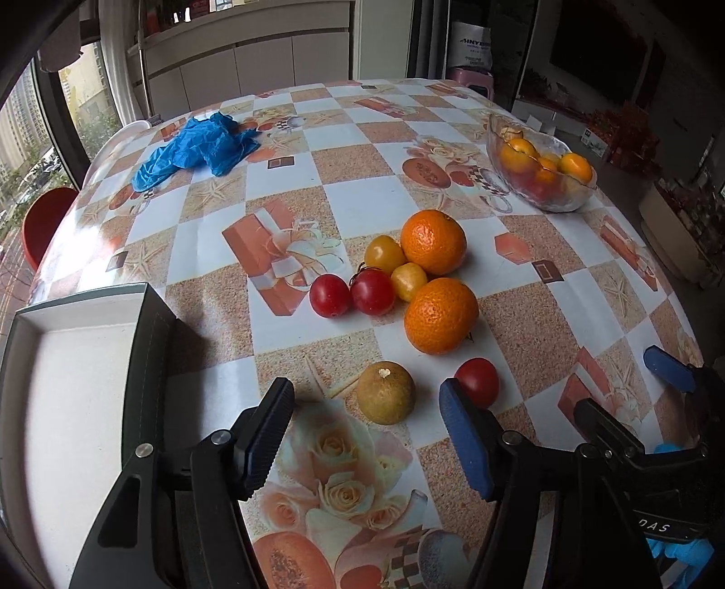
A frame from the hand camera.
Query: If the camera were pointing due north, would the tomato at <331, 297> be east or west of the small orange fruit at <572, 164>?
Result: West
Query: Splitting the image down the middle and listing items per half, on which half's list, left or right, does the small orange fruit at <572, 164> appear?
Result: Right
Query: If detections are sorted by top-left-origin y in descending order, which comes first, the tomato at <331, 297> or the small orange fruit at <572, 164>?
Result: The tomato
